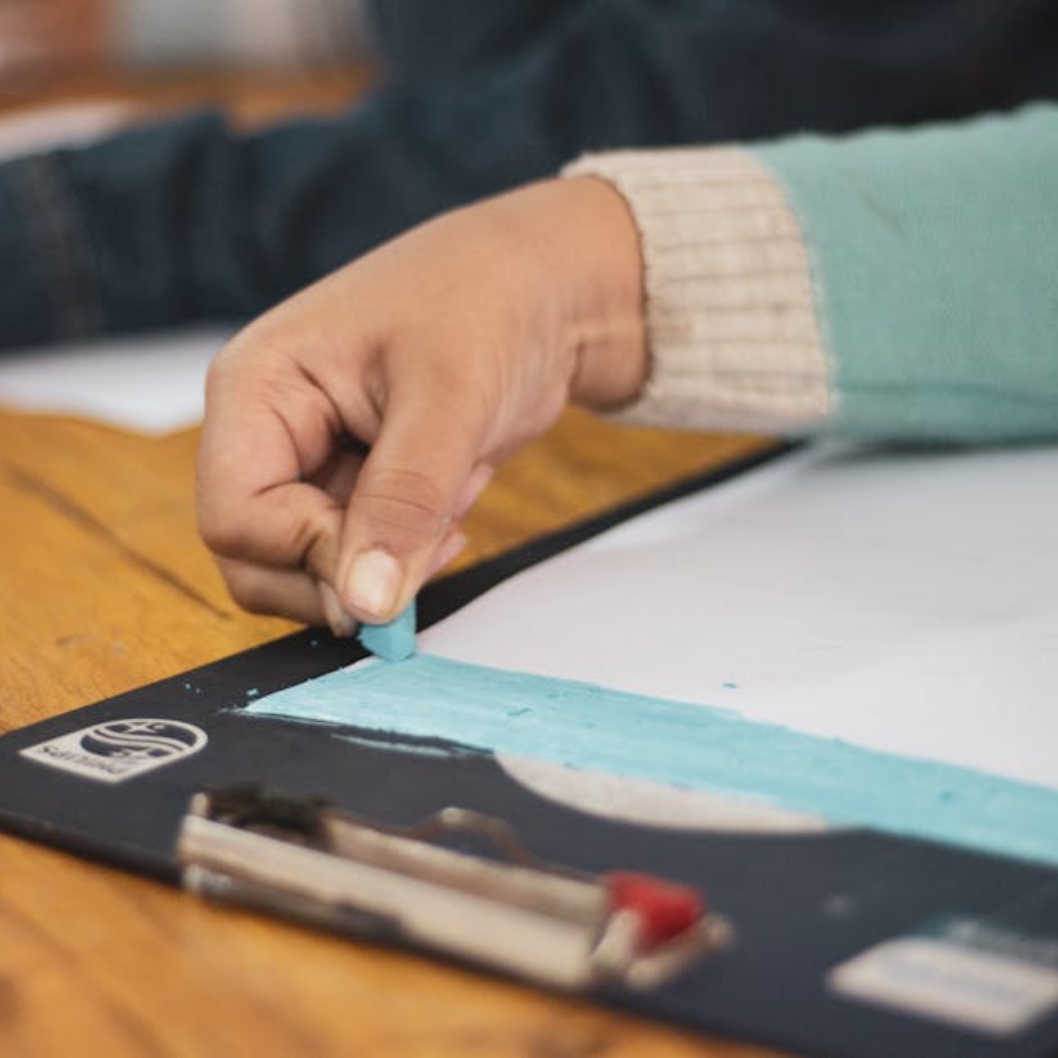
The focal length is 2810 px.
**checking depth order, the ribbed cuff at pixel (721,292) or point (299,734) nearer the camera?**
Point (299,734)

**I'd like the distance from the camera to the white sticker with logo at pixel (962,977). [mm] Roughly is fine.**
~512 mm

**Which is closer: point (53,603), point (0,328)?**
Point (53,603)

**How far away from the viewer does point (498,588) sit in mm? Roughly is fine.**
~695 mm

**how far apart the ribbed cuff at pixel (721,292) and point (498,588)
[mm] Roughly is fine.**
~108 mm

